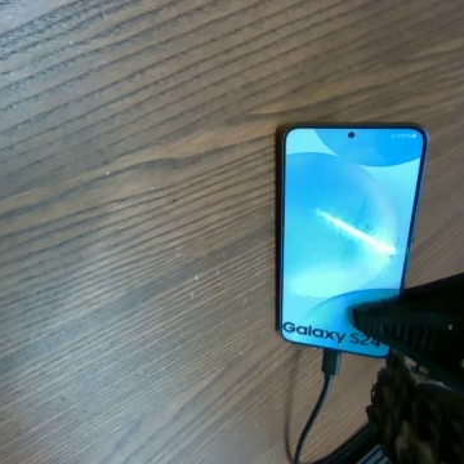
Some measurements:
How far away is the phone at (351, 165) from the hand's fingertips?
The phone is 0.186 metres away.
